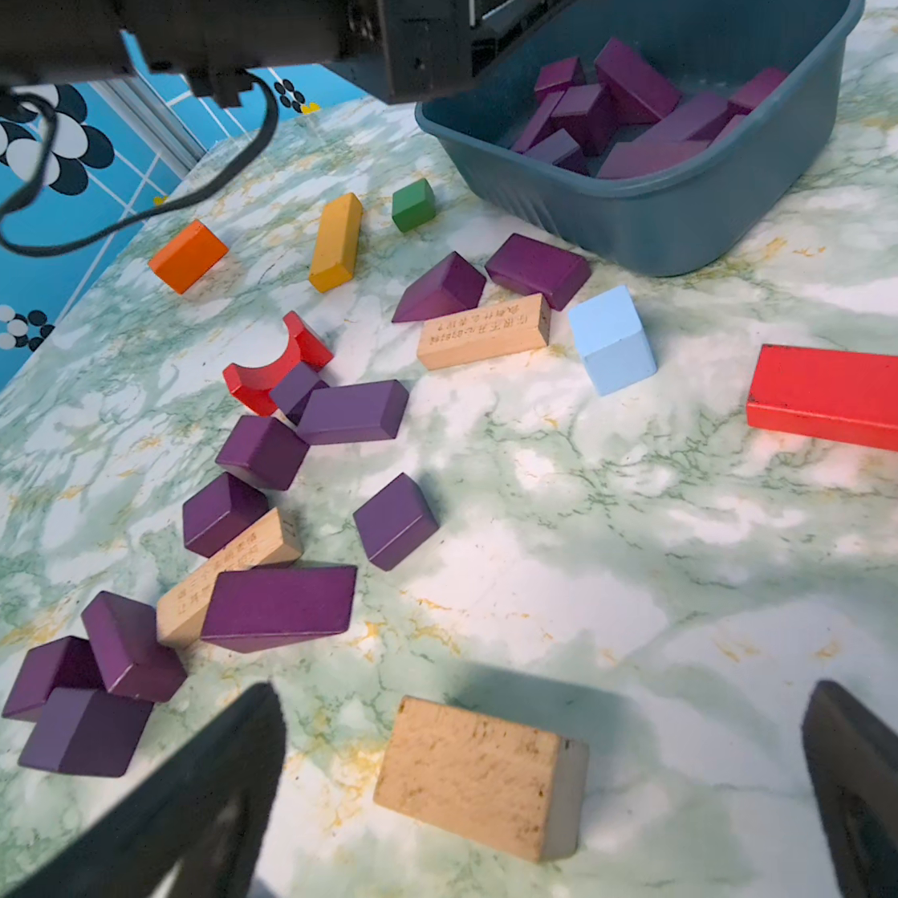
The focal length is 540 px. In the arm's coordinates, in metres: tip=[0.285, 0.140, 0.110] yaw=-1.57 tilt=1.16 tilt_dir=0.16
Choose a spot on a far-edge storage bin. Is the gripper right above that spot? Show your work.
Far-edge storage bin: at (715, 20)
Spot straight below the gripper: (643, 779)
Gap right in the picture: about 0.092 m
Gap up in the picture: about 0.334 m
Picture right, in the arm's axes = (cos(yaw), sin(yaw)) = (cos(-1.57), sin(-1.57)) = (0.001, -1.000)
Picture up, in the arm's axes = (-sin(yaw), cos(yaw)) = (1.000, 0.001)
Move = gap right * picture right + gap up * picture up = 0.092 * (0.001, -1.000) + 0.334 * (1.000, 0.001) = (0.334, -0.092) m
Goal = tip + move = (0.285, 0.140) + (0.334, -0.092) = (0.619, 0.048) m
Distance to move = sqrt(0.334^2 + (-0.092)^2) = 0.346 m
Lined up (within 0.02 m)? 0.346 >= 0.02, so no
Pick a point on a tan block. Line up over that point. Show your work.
Tan block: at (485, 775)
Spot straight below the gripper: (643, 779)
Gap right in the picture: about -0.042 m
Gap up in the picture: about -0.001 m
Picture right, in the arm's axes = (cos(yaw), sin(yaw)) = (cos(-1.57), sin(-1.57)) = (0.001, -1.000)
Picture up, in the arm's axes = (-sin(yaw), cos(yaw)) = (1.000, 0.001)
Move = gap right * picture right + gap up * picture up = -0.042 * (0.001, -1.000) + (-0.001) * (1.000, 0.001) = (-0.001, 0.042) m
Goal = tip + move = (0.285, 0.140) + (-0.001, 0.042) = (0.284, 0.182) m
Distance to move = sqrt((-0.001)^2 + 0.042^2) = 0.042 m
Lined up before the move (within 0.02 m)? 0.042 >= 0.02, so no
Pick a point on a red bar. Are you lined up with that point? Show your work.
Red bar: at (832, 394)
Spot straight below the gripper: (643, 779)
Gap right in the picture: about 0.086 m
Gap up in the picture: about 0.108 m
Picture right, in the arm's axes = (cos(yaw), sin(yaw)) = (cos(-1.57), sin(-1.57)) = (0.001, -1.000)
Picture up, in the arm's axes = (-sin(yaw), cos(yaw)) = (1.000, 0.001)
Move = gap right * picture right + gap up * picture up = 0.086 * (0.001, -1.000) + 0.108 * (1.000, 0.001) = (0.108, -0.086) m
Goal = tip + move = (0.285, 0.140) + (0.108, -0.086) = (0.393, 0.054) m
Distance to move = sqrt(0.108^2 + (-0.086)^2) = 0.138 m
Lined up (within 0.02 m)? 0.138 >= 0.02, so no
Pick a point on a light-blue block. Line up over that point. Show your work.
Light-blue block: at (613, 347)
Spot straight below the gripper: (643, 779)
Gap right in the picture: about 0.010 m, after correcting for the viewing angle (in raw pixels, the point is left of the landing spot)
Gap up in the picture: about 0.144 m
Picture right, in the arm's axes = (cos(yaw), sin(yaw)) = (cos(-1.57), sin(-1.57)) = (0.001, -1.000)
Picture up, in the arm's axes = (-sin(yaw), cos(yaw)) = (1.000, 0.001)
Move = gap right * picture right + gap up * picture up = 0.010 * (0.001, -1.000) + 0.144 * (1.000, 0.001) = (0.144, -0.010) m
Goal = tip + move = (0.285, 0.140) + (0.144, -0.010) = (0.429, 0.130) m
Distance to move = sqrt(0.144^2 + (-0.010)^2) = 0.144 m
Lined up before the move (within 0.02 m)? 0.144 >= 0.02, so no
